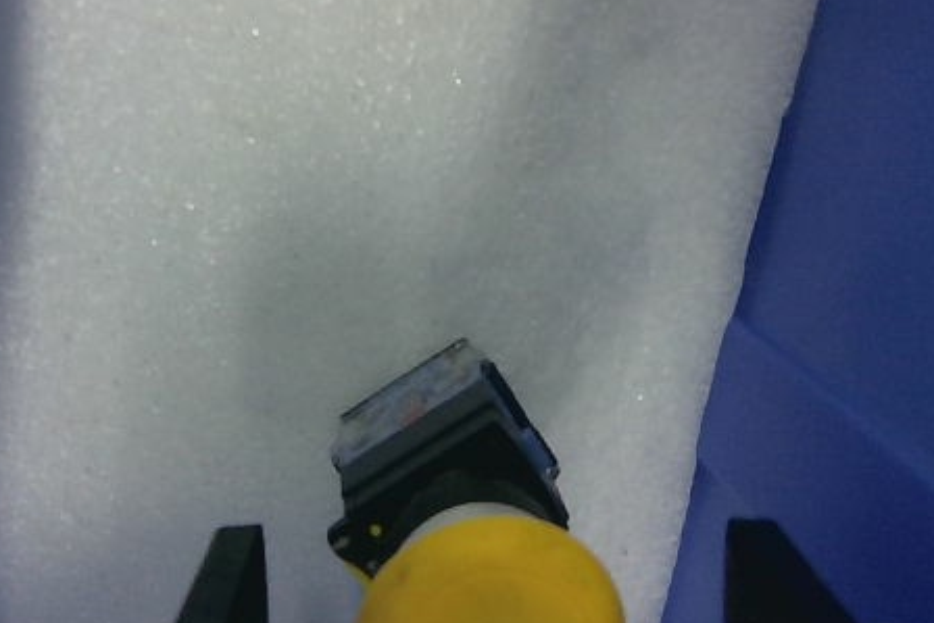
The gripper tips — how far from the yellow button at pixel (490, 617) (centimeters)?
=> Looks like 2.6 cm.
